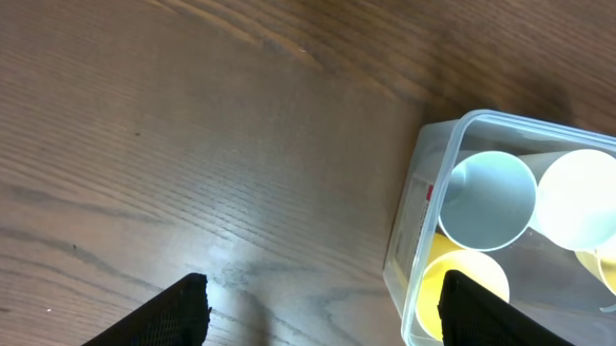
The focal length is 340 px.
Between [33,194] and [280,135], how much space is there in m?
0.23

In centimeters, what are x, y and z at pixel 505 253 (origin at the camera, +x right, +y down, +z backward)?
(20.7, 8.4, -35.2)

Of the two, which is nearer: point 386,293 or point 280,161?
point 280,161

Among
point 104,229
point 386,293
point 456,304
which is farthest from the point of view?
point 386,293

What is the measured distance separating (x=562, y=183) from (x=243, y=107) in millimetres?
270

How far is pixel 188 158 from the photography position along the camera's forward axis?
31.6 centimetres

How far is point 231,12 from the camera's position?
29.9 cm

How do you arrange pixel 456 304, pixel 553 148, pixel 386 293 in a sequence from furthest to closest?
1. pixel 386 293
2. pixel 553 148
3. pixel 456 304

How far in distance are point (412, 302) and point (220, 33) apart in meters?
0.27

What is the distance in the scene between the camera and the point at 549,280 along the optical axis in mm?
360

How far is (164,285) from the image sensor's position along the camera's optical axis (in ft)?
1.09

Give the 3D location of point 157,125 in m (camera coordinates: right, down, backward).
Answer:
(-0.135, -0.043, -0.309)

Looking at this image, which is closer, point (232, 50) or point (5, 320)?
point (232, 50)

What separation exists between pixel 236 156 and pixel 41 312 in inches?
9.28

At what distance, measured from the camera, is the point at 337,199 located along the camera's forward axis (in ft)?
1.09

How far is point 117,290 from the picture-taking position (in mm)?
329

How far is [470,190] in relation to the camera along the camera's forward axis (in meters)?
0.32

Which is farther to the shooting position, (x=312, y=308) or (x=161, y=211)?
(x=312, y=308)

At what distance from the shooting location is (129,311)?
1.093 ft

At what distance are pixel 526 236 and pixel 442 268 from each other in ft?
0.43

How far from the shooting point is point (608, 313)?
37.4cm

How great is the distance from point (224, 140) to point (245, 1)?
12.4cm

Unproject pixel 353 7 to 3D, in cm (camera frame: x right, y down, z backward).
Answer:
(4.2, -14.9, -30.6)
